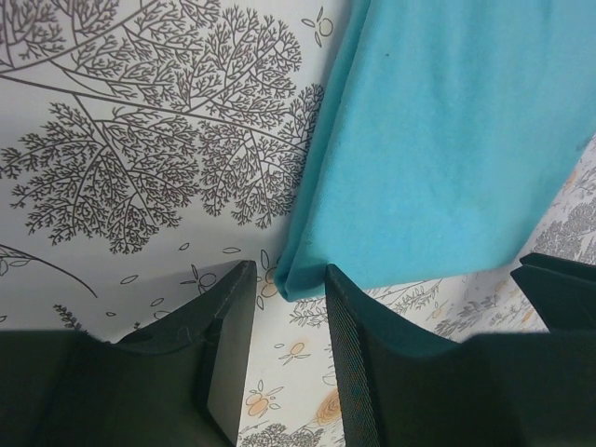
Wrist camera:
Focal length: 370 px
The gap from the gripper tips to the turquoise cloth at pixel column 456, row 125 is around 10.2 centimeters.
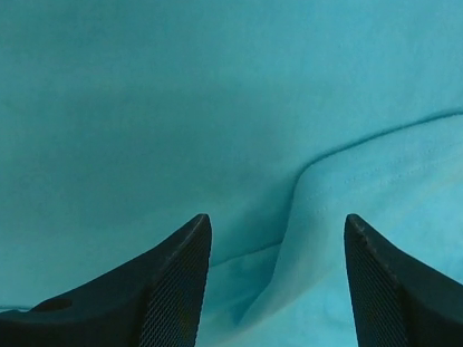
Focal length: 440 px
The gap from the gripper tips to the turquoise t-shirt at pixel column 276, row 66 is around 6.1 centimeters.
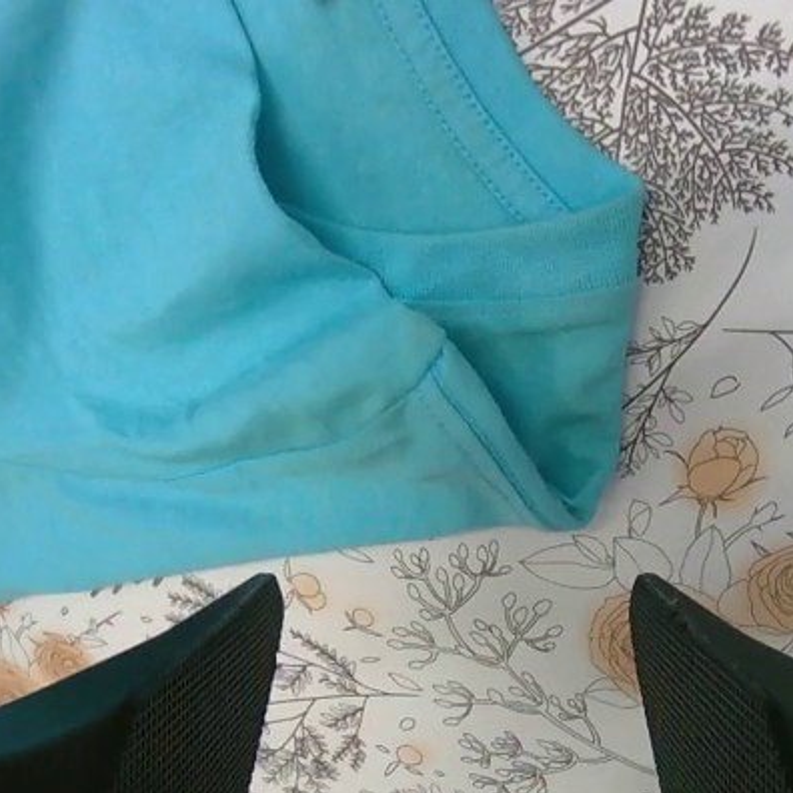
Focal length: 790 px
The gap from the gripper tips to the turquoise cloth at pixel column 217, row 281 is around 10.3 centimeters.
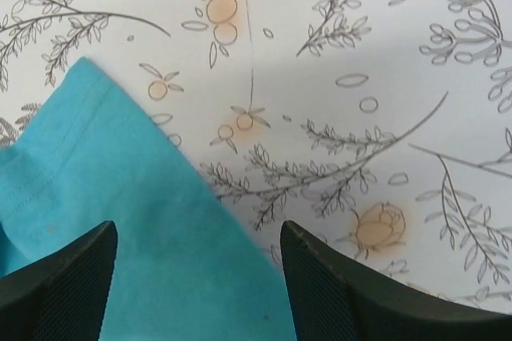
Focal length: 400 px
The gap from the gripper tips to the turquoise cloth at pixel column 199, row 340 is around 6.1 centimeters.
